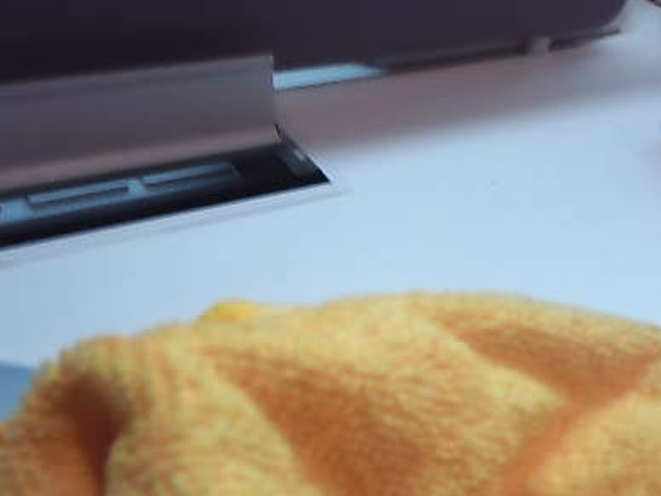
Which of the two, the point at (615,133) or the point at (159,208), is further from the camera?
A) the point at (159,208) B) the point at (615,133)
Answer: B
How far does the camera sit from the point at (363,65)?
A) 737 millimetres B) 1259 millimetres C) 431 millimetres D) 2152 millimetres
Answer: A
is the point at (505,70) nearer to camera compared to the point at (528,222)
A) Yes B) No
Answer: B
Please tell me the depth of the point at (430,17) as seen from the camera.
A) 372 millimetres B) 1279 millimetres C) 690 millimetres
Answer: C
